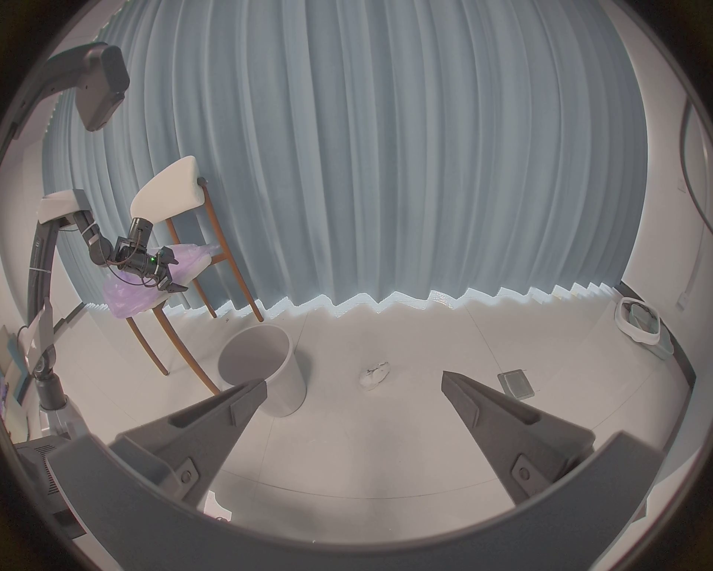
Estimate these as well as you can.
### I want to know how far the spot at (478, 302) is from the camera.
approximately 0.900 m

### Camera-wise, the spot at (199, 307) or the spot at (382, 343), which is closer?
the spot at (382, 343)

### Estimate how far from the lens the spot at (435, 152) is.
approximately 0.563 m

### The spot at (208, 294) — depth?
approximately 1.007 m

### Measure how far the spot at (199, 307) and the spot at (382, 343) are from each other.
approximately 1.210 m

